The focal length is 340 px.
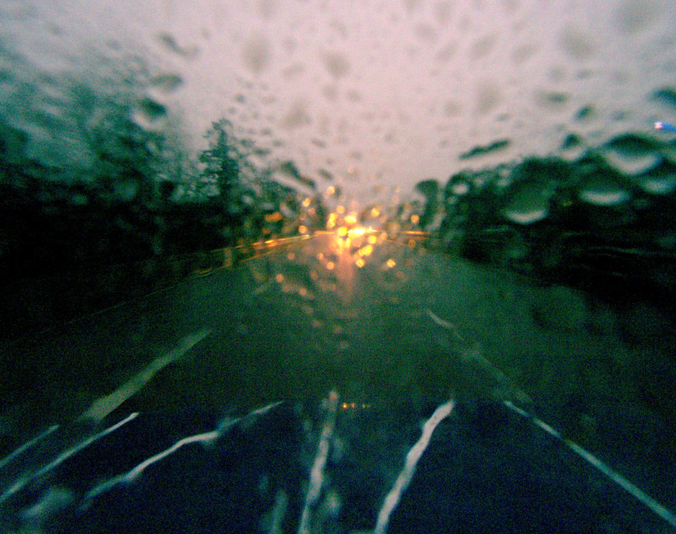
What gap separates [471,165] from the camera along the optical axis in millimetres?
68455

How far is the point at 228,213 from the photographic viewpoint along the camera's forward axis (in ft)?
147

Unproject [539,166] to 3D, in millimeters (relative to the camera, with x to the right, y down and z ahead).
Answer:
(34760, -17338, 56916)

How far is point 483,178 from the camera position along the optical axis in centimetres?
6552

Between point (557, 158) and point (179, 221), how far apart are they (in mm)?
68449

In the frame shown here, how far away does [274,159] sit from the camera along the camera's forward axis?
6450 cm

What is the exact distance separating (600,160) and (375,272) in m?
58.1

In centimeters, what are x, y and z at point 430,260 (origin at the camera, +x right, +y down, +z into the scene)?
(449, -34, 1652)

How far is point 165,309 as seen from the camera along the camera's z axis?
7.95 meters

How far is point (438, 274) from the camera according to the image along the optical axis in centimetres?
1179

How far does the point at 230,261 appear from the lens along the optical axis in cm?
1918

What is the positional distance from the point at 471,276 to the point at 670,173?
212 ft

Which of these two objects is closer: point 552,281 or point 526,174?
point 552,281

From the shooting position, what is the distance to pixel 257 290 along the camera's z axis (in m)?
9.86

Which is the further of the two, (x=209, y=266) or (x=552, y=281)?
(x=209, y=266)

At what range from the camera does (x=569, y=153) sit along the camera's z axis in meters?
60.5

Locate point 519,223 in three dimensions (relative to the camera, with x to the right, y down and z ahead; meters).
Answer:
(30.50, -7.39, 56.72)

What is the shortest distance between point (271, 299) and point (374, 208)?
519 centimetres

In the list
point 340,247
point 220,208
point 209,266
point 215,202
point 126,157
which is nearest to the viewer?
point 340,247

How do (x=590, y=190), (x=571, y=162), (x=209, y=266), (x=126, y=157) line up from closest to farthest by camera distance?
(x=209, y=266) < (x=126, y=157) < (x=590, y=190) < (x=571, y=162)

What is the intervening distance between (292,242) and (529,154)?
51193 millimetres

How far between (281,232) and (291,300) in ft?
190

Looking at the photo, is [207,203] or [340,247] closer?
[340,247]
